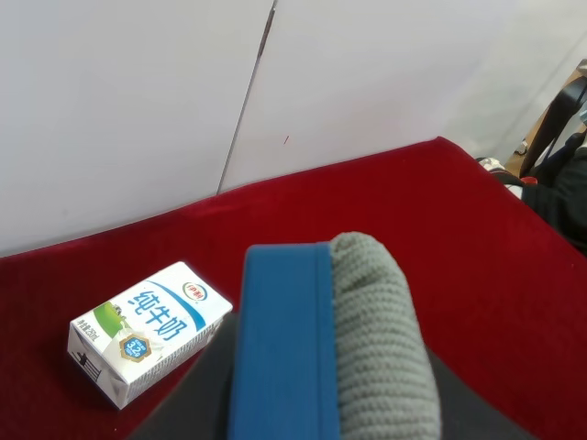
Which side of the image would the white printed milk carton @ column 129, row 341 move toward on its way to the red cloth @ column 498, row 283, the left or the right?
Right

Hey, can you tell me whether the white printed milk carton @ column 129, row 341 is closer to the camera or farther from it than the red cloth @ column 498, row 283?
Closer

The gripper's maximum opening is 4 in. Is the white printed milk carton @ column 129, row 341 too wide to go between the fingers?
No

